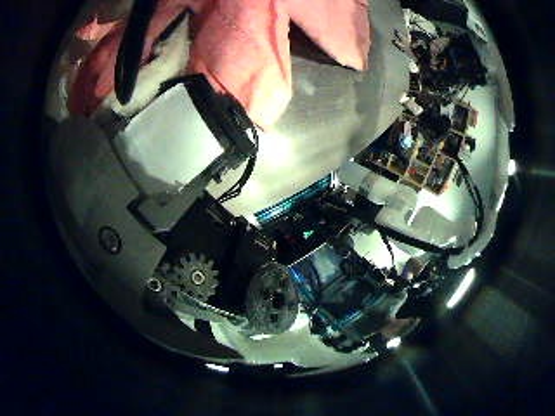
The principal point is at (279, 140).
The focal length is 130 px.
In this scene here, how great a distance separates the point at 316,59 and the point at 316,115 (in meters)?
0.102

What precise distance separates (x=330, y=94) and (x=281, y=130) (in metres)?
0.126

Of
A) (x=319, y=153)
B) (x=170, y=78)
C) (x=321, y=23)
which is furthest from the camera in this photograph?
(x=319, y=153)

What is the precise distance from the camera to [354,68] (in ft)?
0.779

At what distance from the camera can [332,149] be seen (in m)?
0.302

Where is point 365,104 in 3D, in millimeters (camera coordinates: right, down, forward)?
(235, -98, 314)

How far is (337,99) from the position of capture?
25.7cm

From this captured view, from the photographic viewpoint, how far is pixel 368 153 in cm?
210.8

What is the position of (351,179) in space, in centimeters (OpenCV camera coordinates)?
(25.8, 14.1, 42.6)

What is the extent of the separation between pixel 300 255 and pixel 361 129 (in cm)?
44.0

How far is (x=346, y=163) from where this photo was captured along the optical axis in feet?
1.537

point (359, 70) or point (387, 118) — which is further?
point (387, 118)

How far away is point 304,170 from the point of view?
28.0cm

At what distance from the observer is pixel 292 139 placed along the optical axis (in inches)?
9.27

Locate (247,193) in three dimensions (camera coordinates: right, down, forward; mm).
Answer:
(-60, 98, 229)

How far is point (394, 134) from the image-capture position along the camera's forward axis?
1291 millimetres

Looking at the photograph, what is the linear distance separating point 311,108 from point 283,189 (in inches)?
6.90

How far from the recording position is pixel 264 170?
23.0cm

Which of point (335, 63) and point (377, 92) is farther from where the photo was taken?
point (377, 92)

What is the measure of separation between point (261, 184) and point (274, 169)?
0.040m

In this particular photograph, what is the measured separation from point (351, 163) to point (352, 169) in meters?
0.028

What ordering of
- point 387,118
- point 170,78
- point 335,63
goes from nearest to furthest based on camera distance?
point 170,78 → point 335,63 → point 387,118

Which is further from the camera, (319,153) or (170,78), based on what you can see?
(319,153)
